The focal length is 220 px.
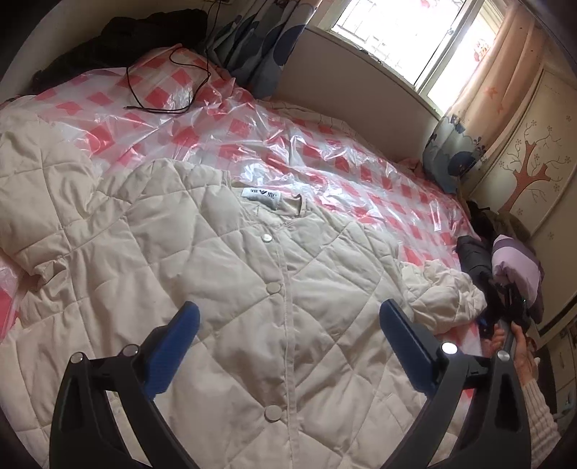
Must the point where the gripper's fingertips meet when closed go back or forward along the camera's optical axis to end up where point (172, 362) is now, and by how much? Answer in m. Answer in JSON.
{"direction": "back", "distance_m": 0.057}

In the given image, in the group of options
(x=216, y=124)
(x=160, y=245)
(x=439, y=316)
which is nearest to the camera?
(x=160, y=245)

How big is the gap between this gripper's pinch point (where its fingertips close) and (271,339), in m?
0.091

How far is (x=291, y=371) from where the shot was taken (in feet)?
0.603

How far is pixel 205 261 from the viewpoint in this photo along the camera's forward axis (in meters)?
0.236

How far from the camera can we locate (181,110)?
1.519ft

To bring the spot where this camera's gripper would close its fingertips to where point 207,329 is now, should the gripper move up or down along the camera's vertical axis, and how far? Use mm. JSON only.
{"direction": "down", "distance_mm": 45}

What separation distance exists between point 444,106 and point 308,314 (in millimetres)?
1392

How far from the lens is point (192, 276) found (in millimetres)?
213

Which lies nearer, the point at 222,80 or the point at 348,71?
the point at 222,80

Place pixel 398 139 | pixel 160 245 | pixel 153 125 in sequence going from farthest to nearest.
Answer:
pixel 398 139 > pixel 153 125 > pixel 160 245

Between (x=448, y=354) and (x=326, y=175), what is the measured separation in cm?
57.7

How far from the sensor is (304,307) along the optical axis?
24.3 centimetres

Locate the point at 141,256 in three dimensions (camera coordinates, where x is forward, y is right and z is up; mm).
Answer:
(198, -155, -15)

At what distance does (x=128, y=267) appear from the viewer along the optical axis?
18.2cm

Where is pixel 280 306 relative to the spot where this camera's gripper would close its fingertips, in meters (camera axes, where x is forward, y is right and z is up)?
(0.102, -0.009, -0.035)

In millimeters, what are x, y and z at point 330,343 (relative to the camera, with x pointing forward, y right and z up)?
(227, 46, -114)

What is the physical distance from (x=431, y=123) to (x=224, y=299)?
4.494ft

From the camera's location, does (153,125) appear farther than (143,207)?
Yes

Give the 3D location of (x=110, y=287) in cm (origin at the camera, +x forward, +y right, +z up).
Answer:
(15.8, -17.1, -4.4)

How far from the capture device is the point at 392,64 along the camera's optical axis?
33.71 inches

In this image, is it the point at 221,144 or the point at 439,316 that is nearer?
the point at 439,316

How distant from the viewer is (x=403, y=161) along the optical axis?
111.5cm

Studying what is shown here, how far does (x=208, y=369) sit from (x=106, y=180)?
0.266 meters

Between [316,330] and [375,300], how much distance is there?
12.4cm

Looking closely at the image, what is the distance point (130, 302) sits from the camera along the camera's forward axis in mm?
161

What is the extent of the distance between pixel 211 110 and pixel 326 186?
0.347 metres
